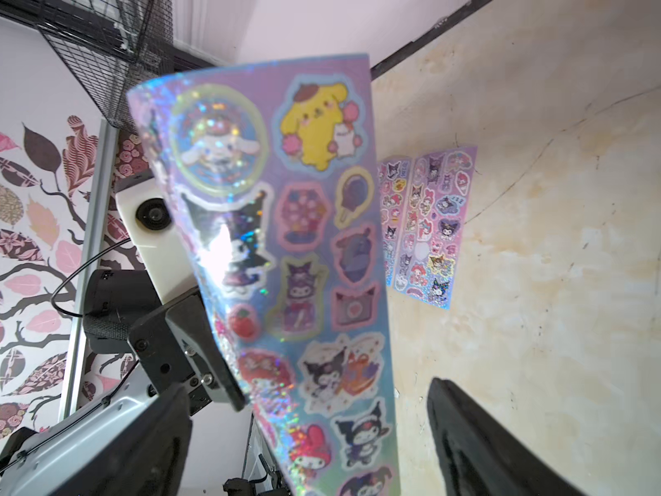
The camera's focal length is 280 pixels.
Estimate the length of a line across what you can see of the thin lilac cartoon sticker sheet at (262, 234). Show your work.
Physical span: about 14.2 cm
Opposite edges: (247, 66), (284, 472)
Span in the image = sqrt((284 - 247)^2 + (472 - 66)^2) = 408 px
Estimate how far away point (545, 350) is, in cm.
22.1
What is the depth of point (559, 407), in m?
0.209
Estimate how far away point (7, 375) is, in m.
0.578
